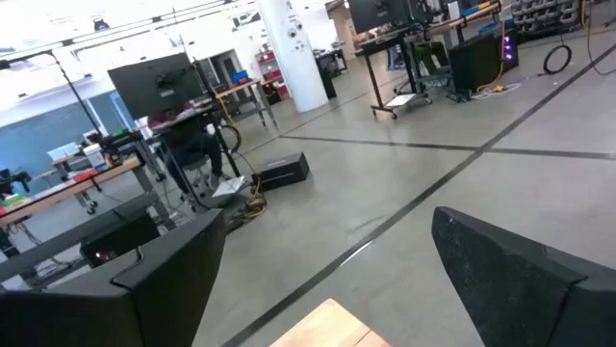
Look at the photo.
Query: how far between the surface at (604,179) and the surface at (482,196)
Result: 0.4 m
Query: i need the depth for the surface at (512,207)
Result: 1.3 m
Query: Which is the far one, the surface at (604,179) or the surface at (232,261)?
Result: The surface at (232,261)
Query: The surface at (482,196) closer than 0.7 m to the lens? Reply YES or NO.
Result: NO
